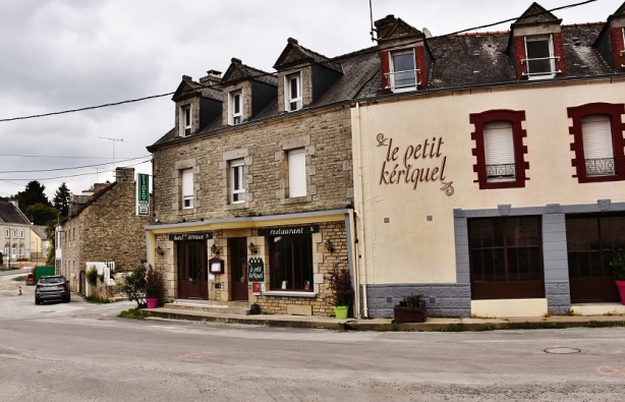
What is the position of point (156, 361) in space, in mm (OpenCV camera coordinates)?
(-3129, 3216, 10875)

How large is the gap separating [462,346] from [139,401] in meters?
6.70

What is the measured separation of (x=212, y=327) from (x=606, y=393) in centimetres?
1189

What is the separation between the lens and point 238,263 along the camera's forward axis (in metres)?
19.9

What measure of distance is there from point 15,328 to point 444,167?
49.2 feet

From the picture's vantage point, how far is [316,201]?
57.3ft

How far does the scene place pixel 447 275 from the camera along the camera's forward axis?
15.5 meters

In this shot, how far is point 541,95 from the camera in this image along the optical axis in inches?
606

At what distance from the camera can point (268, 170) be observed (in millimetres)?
18796

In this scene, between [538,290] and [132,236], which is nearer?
[538,290]

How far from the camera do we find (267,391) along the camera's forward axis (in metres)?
8.13

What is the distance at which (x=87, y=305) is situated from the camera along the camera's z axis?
26536 mm

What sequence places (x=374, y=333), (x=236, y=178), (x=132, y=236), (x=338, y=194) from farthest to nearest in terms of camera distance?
(x=132, y=236) → (x=236, y=178) → (x=338, y=194) → (x=374, y=333)

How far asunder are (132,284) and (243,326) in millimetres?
6922

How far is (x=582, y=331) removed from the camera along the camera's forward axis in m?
13.0

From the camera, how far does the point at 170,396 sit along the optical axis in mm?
8011

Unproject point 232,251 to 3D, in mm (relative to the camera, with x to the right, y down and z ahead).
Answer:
(-2947, 1871, 20022)

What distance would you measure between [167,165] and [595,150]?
50.5 feet

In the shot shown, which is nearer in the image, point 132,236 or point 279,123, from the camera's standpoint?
point 279,123

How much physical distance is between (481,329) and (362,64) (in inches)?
404

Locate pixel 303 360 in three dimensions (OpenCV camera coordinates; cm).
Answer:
(-17, 305, 1049)

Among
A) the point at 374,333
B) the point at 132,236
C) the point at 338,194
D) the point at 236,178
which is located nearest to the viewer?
the point at 374,333

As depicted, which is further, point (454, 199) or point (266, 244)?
point (266, 244)
